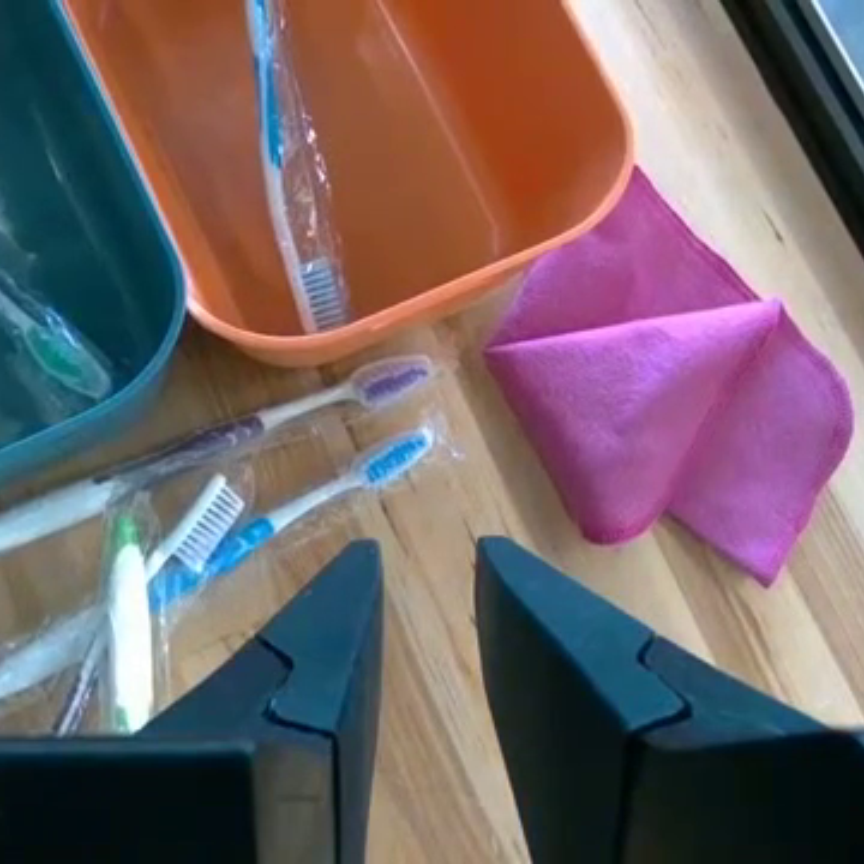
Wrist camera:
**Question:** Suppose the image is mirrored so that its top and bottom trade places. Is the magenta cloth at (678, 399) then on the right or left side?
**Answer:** right

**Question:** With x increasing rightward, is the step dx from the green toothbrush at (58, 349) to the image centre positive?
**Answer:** yes

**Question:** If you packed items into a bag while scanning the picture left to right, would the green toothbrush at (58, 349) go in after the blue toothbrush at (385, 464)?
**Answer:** no

